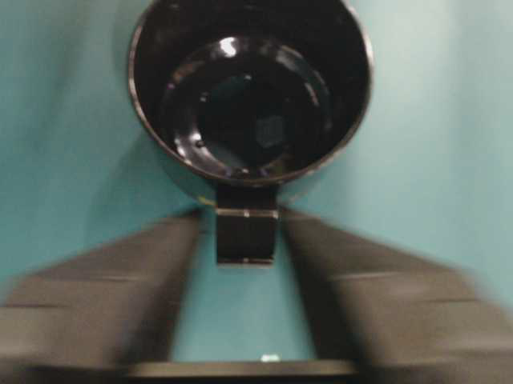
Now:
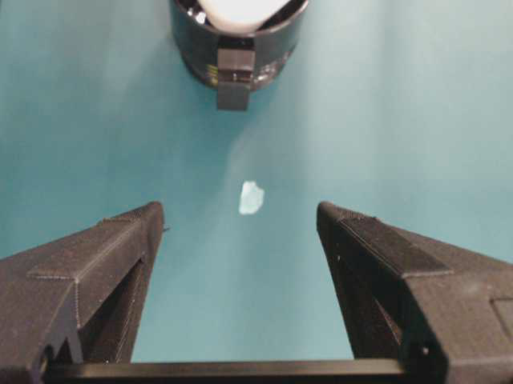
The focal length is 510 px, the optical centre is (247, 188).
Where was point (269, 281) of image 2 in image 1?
out of view
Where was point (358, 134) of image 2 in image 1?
hidden
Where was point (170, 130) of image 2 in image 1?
hidden
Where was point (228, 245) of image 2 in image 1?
out of view
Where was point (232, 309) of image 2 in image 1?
out of view
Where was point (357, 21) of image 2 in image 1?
[420, 87]
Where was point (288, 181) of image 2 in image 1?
hidden
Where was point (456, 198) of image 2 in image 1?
out of view
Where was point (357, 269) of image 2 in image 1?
on the gripper
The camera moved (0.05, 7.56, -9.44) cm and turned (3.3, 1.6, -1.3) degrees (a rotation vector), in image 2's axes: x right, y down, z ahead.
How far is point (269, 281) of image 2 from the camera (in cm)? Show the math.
In image 1: out of view, so can't triangulate
Depth ≈ 26.9 cm
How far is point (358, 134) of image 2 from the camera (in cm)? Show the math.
In image 1: hidden, so can't triangulate
Depth ≈ 29.6 cm
